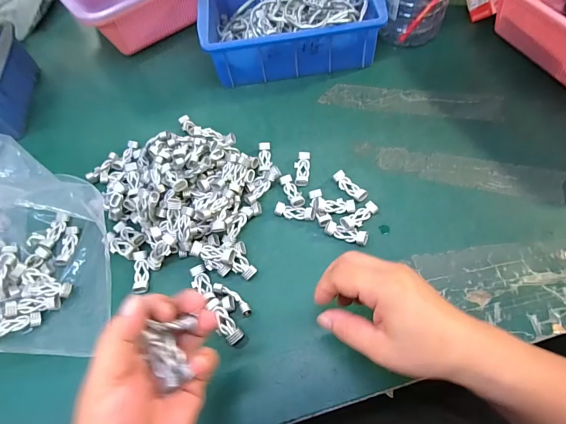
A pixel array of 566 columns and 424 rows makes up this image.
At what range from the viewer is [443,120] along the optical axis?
42.0 cm

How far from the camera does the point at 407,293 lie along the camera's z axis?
222 mm

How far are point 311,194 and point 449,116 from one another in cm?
20.9

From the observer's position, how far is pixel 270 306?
33.4 cm

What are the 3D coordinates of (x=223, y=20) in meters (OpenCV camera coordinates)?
(-0.094, -0.309, 0.549)

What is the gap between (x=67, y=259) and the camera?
0.37 m

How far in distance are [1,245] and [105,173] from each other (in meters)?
0.13

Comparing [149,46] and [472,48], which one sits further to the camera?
[149,46]

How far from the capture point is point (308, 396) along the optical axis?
0.29 meters

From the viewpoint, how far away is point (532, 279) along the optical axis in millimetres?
317

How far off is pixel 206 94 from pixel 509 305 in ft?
1.48

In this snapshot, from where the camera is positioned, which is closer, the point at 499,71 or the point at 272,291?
the point at 272,291

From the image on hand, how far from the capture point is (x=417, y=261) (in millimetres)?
338

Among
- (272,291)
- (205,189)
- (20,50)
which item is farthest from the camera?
(20,50)

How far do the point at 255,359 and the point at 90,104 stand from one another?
0.43 meters

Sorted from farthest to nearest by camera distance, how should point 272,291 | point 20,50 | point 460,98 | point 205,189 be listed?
point 20,50, point 460,98, point 205,189, point 272,291

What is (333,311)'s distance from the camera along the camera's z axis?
262 mm

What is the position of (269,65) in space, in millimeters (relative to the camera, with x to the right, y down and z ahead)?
(-19, -202, 468)

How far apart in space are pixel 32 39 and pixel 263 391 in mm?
696

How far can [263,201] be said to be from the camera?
391 mm

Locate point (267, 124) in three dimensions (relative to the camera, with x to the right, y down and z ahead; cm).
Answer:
(-2.1, -11.6, 45.0)

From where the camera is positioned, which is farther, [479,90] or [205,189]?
[479,90]

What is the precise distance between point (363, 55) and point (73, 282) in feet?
1.47
